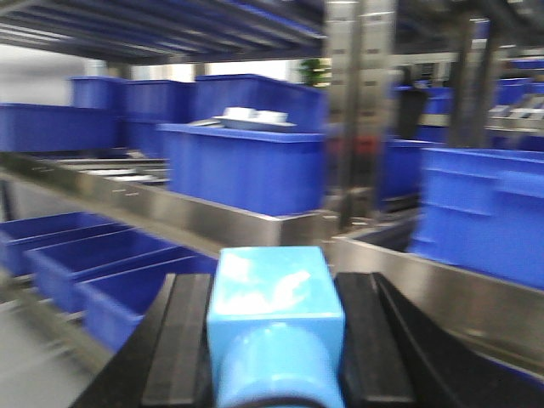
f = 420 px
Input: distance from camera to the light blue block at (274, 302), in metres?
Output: About 0.100 metres.
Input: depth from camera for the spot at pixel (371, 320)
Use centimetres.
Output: About 10.0 centimetres.
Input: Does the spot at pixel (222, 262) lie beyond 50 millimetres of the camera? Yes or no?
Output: Yes.
